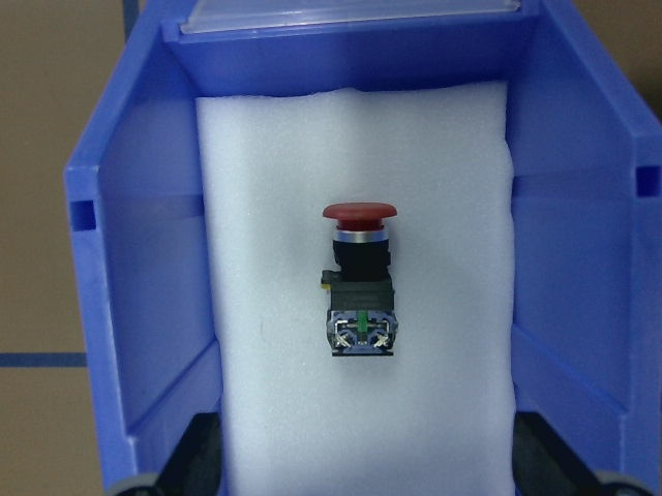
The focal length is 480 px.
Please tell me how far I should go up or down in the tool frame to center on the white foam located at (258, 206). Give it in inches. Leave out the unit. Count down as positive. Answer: -2.7
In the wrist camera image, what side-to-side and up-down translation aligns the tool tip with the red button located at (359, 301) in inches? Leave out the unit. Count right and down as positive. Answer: (+0.0, -0.9)
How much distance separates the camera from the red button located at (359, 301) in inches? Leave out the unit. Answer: 9.6
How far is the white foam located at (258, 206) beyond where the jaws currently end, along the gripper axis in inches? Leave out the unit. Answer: 4.6
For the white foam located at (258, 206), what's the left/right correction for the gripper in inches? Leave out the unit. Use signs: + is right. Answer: -2.2
